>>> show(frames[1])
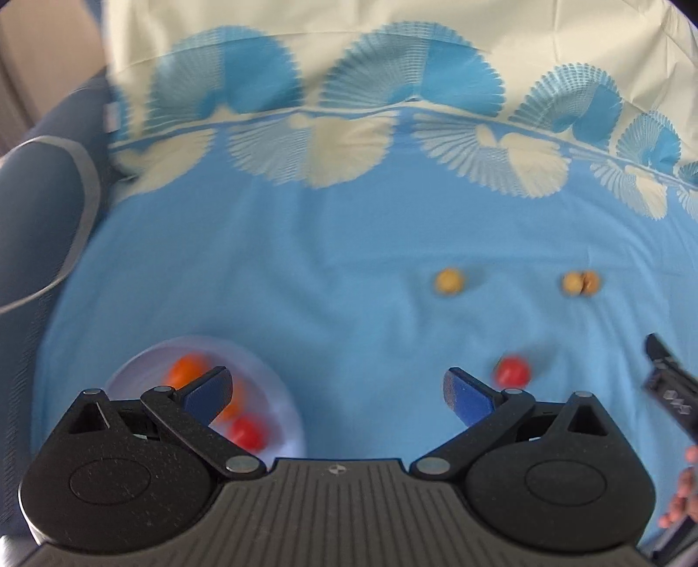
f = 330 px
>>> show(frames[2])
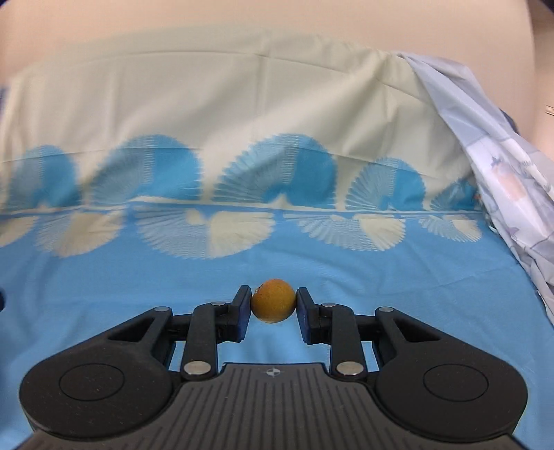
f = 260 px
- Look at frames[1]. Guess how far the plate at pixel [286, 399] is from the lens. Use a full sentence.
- From the lens, the plate at pixel [286, 399] is about 23.6 cm away.
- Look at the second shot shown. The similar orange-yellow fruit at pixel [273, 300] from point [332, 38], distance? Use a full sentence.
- The segment joining the similar orange-yellow fruit at pixel [273, 300] and point [332, 38] has a length of 64.1 cm.
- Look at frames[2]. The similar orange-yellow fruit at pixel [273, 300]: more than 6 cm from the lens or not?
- Yep.
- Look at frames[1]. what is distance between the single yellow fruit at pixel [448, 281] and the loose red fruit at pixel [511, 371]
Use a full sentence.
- Taking depth into account, the single yellow fruit at pixel [448, 281] and the loose red fruit at pixel [511, 371] are 10.1 cm apart.
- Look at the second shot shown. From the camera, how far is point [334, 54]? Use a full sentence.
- From where the picture was taken, point [334, 54] is about 49.5 cm away.
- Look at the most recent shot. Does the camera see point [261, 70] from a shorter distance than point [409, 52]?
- Yep.
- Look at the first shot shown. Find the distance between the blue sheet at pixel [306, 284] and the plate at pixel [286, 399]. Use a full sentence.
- distance from the blue sheet at pixel [306, 284] to the plate at pixel [286, 399] is roughly 11.8 cm
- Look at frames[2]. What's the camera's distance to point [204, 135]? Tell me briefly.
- The distance from the camera to point [204, 135] is 48.7 cm.
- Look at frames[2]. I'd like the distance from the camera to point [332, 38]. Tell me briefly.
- The z-distance from the camera to point [332, 38] is 49.1 cm.
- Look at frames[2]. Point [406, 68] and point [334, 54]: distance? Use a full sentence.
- In the real scene, point [406, 68] and point [334, 54] are separated by 22.2 cm, point to point.
